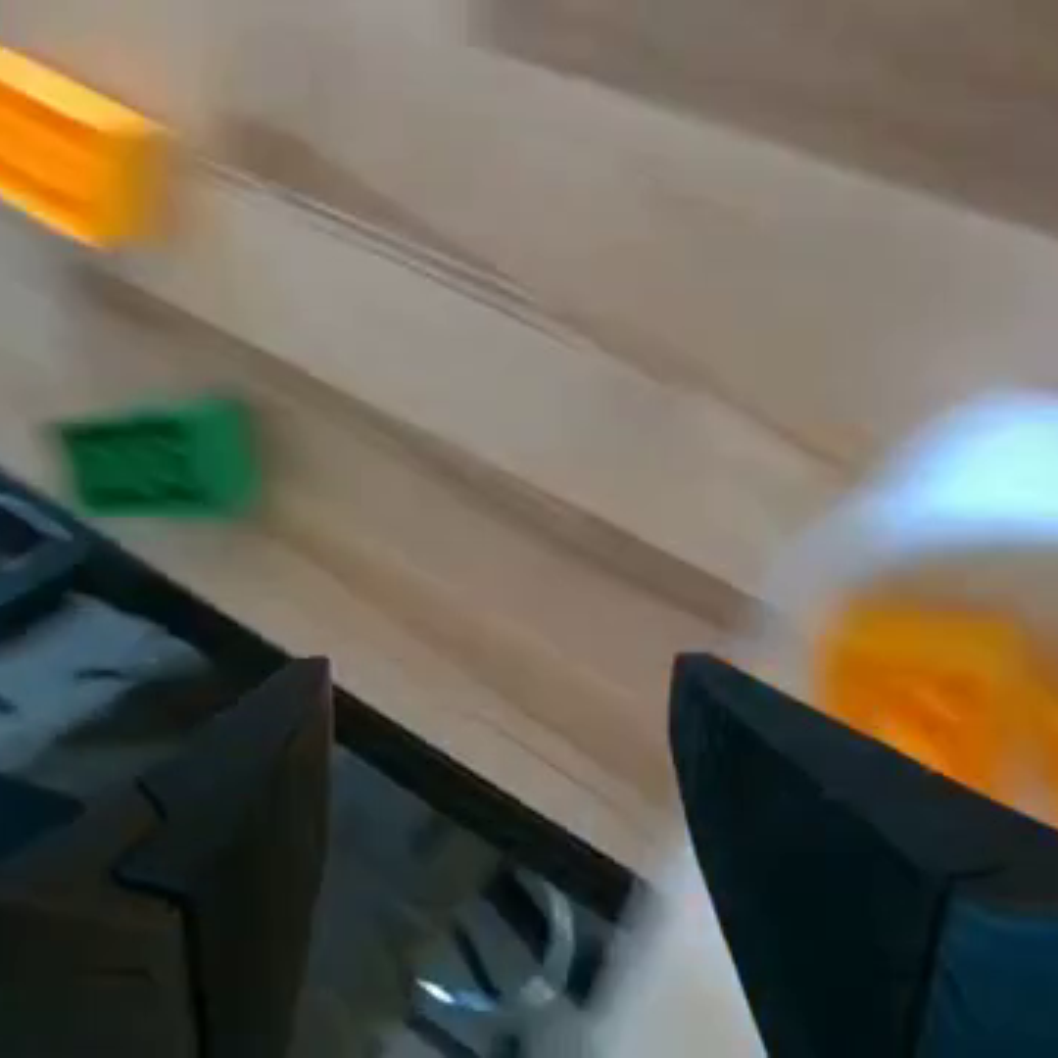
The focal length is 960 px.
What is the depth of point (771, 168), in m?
0.179
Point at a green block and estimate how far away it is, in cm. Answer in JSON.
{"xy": [163, 465], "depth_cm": 27.3}
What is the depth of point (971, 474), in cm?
17.8
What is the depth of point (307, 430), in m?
0.263
